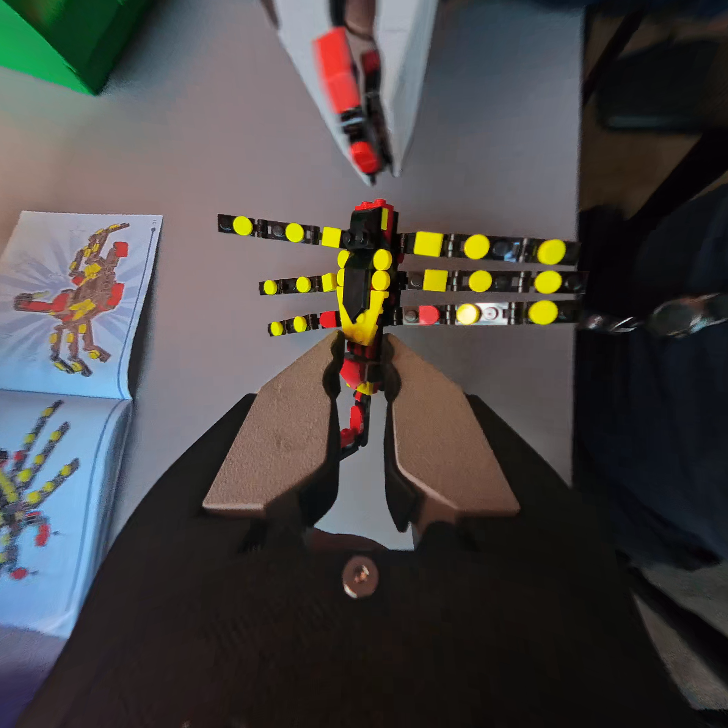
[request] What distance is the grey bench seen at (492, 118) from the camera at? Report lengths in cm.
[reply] 22.2
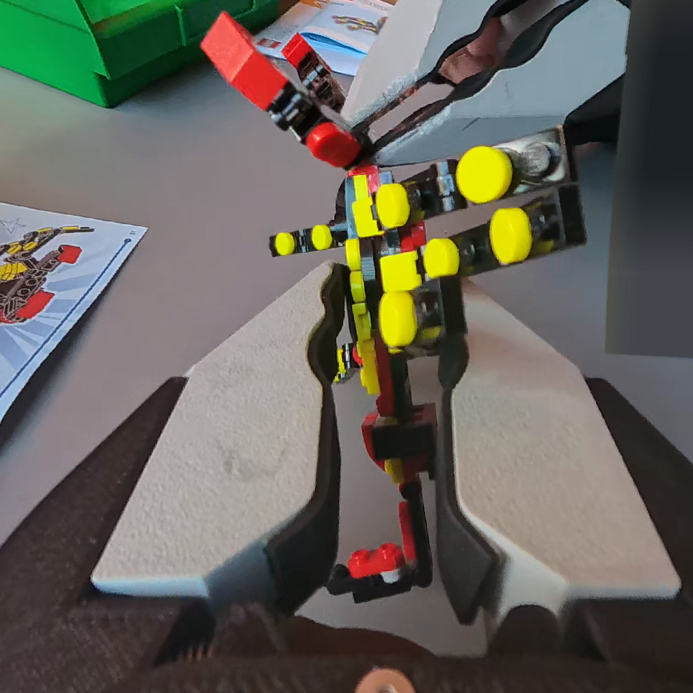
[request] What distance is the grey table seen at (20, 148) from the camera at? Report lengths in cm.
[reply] 31.6
